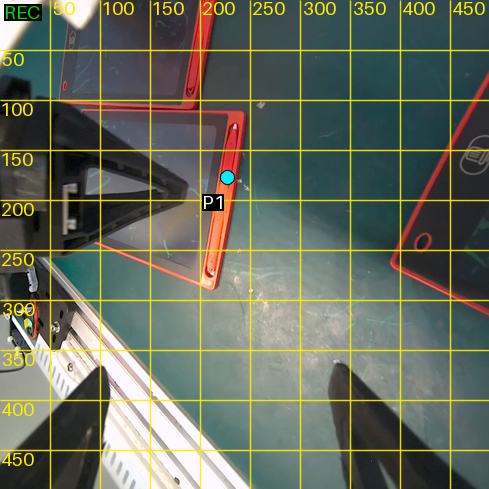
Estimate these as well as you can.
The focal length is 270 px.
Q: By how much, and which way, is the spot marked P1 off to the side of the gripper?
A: Right: 1.1cm
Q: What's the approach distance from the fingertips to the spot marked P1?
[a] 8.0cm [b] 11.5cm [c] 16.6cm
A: [c]
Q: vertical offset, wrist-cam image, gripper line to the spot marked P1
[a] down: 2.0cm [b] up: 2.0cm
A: [b]
